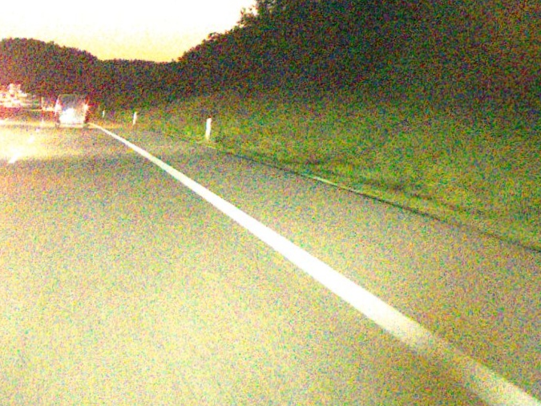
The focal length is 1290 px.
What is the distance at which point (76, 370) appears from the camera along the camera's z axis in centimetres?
744

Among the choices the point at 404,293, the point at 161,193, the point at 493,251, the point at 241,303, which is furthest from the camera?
the point at 161,193

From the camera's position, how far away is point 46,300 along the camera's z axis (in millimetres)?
10154

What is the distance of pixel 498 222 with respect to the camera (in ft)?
60.4

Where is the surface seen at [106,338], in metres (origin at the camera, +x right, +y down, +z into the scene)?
(-1.07, 0.84, 8.47)

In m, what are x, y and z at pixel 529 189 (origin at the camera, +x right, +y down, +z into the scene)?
(4.30, -0.24, 22.49)

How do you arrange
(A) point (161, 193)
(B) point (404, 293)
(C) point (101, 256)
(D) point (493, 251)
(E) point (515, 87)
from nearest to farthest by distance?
(B) point (404, 293) < (C) point (101, 256) < (D) point (493, 251) < (A) point (161, 193) < (E) point (515, 87)

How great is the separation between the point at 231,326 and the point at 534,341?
2.02 metres

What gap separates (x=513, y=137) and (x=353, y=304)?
70.0 ft

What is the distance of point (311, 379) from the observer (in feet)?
24.6

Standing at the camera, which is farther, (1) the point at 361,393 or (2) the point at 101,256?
(2) the point at 101,256

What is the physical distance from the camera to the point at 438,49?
44.5 meters

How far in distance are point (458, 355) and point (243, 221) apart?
29.7 feet

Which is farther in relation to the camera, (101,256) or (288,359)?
(101,256)

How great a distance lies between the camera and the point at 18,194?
21155mm

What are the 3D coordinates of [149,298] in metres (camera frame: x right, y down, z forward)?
(-0.95, 0.71, 10.15)

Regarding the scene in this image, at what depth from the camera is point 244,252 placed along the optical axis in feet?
45.3

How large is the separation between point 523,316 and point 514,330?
815 millimetres

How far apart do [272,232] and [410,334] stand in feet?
22.6

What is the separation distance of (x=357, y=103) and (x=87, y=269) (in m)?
37.1

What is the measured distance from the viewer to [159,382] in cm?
724

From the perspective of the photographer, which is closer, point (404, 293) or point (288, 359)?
point (288, 359)

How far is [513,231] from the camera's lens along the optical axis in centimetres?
1721
